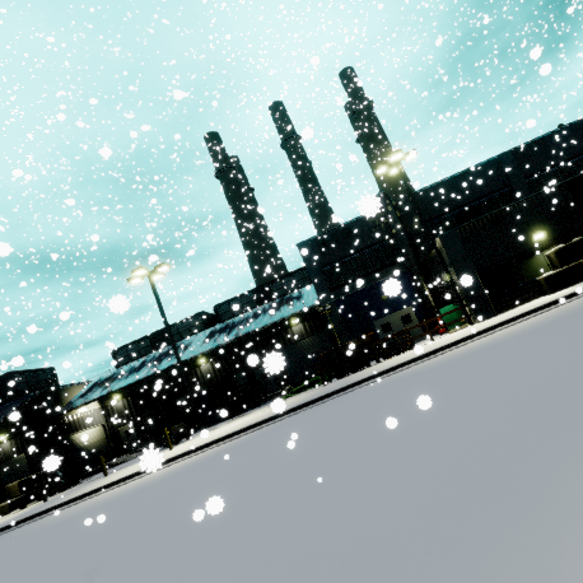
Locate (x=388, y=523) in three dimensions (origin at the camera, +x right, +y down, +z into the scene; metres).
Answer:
(0.94, 2.20, 3.81)

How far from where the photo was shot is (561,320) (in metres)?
11.4

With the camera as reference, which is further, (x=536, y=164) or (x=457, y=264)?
(x=536, y=164)

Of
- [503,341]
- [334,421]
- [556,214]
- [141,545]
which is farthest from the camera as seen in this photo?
[556,214]

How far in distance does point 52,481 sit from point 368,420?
29205mm

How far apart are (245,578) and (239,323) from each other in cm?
3247

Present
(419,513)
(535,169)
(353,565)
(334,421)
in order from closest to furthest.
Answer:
(353,565) < (419,513) < (334,421) < (535,169)

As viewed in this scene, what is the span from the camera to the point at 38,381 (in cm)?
4006

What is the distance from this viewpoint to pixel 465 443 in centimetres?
500

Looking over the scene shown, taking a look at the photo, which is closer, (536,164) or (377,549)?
(377,549)

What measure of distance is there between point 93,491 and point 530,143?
33.7 m

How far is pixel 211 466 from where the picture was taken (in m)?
12.5

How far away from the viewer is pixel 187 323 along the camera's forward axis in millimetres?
43621

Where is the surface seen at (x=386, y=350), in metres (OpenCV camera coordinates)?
(5.17, 3.18, 21.49)

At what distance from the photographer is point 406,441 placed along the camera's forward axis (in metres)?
6.23

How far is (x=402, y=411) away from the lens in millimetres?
8463

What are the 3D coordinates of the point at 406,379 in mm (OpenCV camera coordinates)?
(3798, 2882, 12975)

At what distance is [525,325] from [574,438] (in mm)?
11529

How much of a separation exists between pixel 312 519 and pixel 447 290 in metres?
23.7

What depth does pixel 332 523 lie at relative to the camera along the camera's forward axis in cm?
440

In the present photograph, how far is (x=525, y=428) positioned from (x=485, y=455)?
2.29ft

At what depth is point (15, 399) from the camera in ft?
119

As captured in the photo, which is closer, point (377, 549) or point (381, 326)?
point (377, 549)
